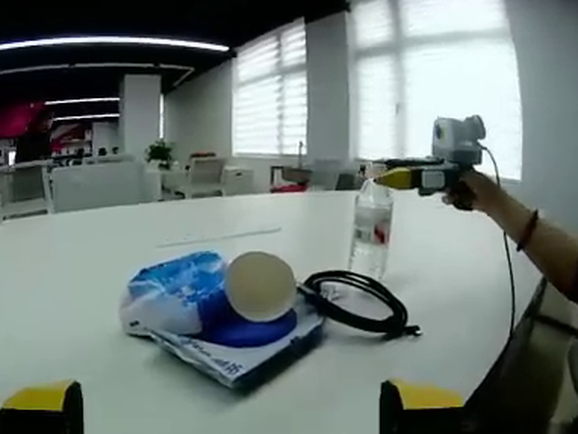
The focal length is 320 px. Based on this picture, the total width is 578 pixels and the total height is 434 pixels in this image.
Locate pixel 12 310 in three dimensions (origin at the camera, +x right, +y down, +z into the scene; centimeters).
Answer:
(-35.2, 11.8, 28.7)

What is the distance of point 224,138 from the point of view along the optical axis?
5.013 m

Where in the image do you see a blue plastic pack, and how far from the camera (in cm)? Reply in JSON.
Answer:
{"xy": [173, 291], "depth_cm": 28.0}

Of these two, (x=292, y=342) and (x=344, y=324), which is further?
(x=344, y=324)

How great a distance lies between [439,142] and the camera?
441 millimetres

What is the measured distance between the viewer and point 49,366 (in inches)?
8.28

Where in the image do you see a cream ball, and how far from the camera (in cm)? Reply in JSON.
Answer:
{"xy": [262, 286], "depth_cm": 31.5}

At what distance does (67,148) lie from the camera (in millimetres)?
4701

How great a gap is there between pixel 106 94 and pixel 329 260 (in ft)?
20.144

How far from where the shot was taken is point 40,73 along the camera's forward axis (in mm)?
3819

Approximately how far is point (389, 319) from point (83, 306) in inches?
14.64

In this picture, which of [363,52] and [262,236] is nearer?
[262,236]

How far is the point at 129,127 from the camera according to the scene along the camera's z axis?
515.9 cm

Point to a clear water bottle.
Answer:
[371, 229]

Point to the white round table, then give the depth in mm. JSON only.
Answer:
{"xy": [64, 307], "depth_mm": 324}

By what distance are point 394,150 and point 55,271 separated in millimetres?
2737

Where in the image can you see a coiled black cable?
(360, 298)

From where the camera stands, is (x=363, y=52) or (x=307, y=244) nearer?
(x=307, y=244)

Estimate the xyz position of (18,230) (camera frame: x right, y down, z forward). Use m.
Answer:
(-0.769, 0.027, 0.683)

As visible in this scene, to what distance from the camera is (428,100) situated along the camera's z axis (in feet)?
7.734

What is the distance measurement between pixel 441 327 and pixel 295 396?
8.32 inches

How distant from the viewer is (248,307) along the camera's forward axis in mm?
314
